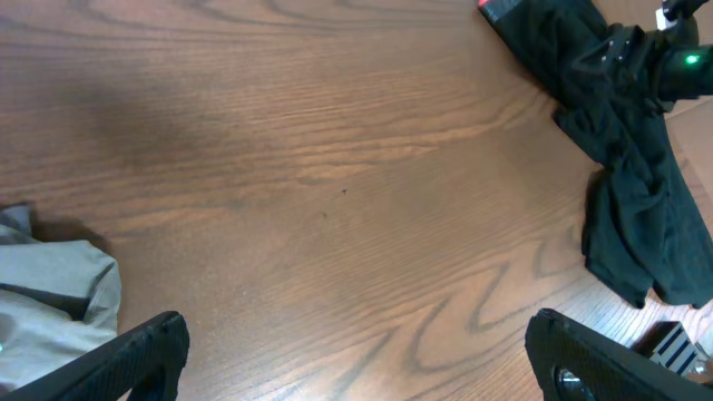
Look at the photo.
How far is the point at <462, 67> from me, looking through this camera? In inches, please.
From where the picture was taken, the point at <462, 67> is about 22.5 inches away.
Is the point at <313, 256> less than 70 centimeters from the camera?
Yes.
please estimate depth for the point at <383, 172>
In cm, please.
The point at <383, 172> has a depth from the camera of 45.3 centimeters.
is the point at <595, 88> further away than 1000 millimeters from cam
No.
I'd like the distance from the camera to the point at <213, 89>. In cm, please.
The camera is separated from the point at <213, 89> by 39.5 centimeters.
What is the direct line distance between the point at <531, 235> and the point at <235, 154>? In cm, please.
The distance from the point at <531, 235> to the point at <235, 154> is 41.9 centimeters.
